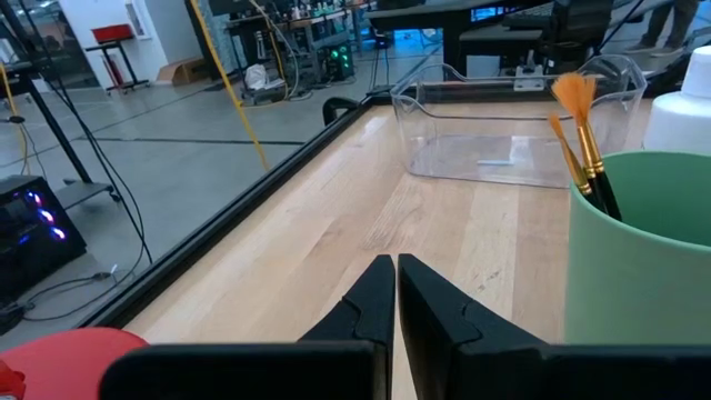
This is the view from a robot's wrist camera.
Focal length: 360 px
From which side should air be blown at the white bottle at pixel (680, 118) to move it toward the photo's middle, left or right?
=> right
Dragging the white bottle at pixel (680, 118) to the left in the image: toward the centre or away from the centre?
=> toward the centre
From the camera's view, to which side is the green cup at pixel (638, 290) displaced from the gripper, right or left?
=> right
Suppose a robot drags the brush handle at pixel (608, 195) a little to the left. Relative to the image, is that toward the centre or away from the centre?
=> toward the centre
